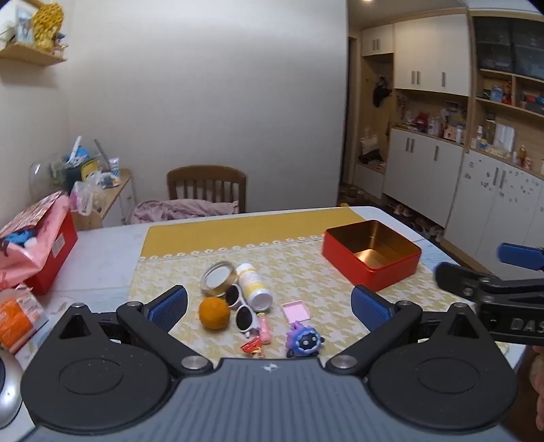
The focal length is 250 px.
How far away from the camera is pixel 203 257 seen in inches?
24.60

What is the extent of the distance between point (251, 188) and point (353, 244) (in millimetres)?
935

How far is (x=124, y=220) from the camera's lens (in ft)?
3.282

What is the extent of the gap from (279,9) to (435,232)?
7.586 ft

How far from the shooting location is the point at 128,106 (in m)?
1.067

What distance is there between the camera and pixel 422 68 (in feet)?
5.805

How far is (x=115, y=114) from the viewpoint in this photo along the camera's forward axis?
1.057 metres

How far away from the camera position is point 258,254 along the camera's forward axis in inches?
24.87

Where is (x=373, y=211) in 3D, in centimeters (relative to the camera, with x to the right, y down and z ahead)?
(37.3, -5.5, 86.1)

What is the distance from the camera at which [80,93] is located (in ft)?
3.047

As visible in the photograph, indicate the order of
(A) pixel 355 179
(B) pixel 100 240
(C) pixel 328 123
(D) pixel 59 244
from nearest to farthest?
1. (D) pixel 59 244
2. (B) pixel 100 240
3. (C) pixel 328 123
4. (A) pixel 355 179

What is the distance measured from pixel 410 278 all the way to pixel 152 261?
633 mm

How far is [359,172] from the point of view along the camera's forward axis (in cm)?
319.8

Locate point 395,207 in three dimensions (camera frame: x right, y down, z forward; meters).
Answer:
(1.465, -0.228, 2.713)

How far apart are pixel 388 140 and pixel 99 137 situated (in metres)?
2.881

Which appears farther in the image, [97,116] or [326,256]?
[97,116]

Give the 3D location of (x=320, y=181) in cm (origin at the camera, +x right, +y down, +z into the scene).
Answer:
(33.0, -30.1, 161.5)

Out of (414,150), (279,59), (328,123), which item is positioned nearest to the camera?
(279,59)

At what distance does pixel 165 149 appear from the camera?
1.232 m

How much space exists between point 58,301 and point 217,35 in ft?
4.493

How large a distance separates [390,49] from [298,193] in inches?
83.61

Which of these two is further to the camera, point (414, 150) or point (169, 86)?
point (414, 150)
